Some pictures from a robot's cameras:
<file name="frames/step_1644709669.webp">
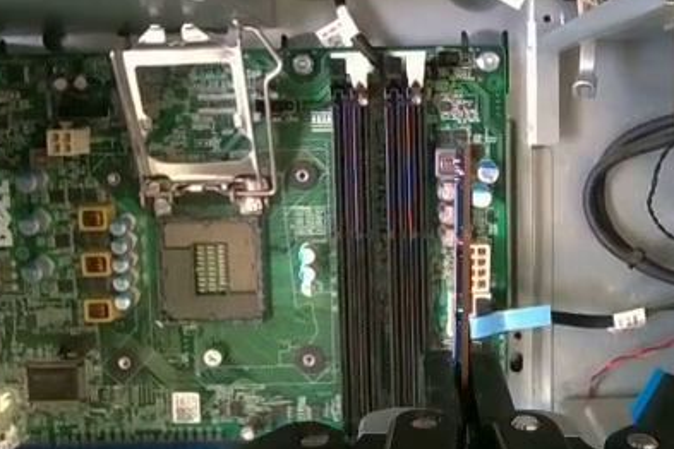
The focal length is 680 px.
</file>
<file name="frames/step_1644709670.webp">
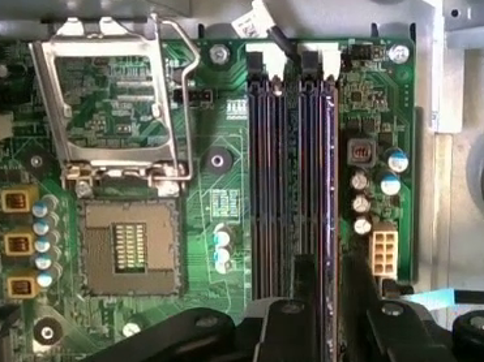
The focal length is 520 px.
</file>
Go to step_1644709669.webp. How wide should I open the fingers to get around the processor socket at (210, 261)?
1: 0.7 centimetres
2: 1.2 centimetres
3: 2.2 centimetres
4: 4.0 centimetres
4
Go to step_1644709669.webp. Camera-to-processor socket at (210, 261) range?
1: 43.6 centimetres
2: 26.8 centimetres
2
